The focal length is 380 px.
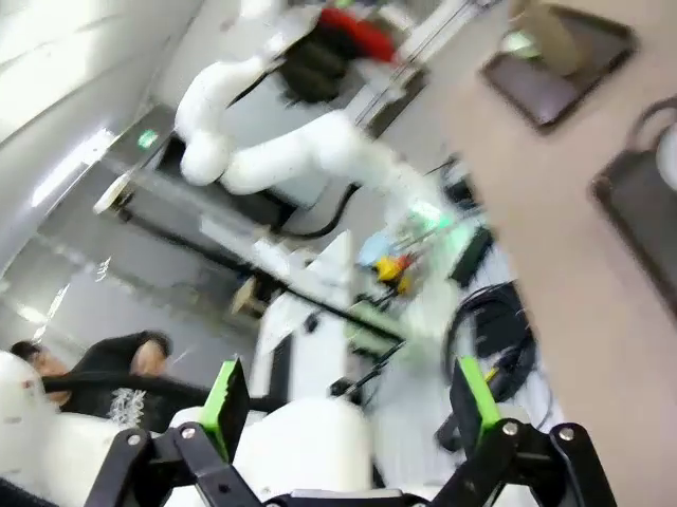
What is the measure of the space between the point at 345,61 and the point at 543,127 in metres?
3.68

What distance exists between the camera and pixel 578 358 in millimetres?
379

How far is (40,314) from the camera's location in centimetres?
204.7

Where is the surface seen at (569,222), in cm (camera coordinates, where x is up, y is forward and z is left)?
(5.6, 47.5, -31.9)

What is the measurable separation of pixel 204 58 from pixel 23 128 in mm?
2548

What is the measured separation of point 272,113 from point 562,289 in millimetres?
4261

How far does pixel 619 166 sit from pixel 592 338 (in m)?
0.23

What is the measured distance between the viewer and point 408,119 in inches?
138.52

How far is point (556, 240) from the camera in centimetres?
48.3

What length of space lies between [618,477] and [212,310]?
10.429 ft

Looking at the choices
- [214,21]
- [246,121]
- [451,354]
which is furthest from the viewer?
[246,121]

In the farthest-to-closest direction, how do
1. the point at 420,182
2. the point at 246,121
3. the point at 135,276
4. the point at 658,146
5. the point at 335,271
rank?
the point at 246,121
the point at 135,276
the point at 335,271
the point at 420,182
the point at 658,146

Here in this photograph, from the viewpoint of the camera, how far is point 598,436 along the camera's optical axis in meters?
0.31

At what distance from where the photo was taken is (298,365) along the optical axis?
3.787 feet

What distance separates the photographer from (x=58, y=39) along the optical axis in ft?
5.32

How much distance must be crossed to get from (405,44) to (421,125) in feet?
4.43

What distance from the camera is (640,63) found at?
1.424 ft

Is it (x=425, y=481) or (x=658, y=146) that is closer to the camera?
(x=658, y=146)

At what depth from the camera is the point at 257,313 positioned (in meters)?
3.05

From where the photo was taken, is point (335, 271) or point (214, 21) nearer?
point (335, 271)

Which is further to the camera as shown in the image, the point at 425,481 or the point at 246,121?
the point at 246,121

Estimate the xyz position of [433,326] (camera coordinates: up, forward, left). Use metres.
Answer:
(-0.145, 0.838, -0.201)

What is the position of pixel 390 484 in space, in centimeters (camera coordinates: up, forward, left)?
(-45.7, 69.6, -9.8)
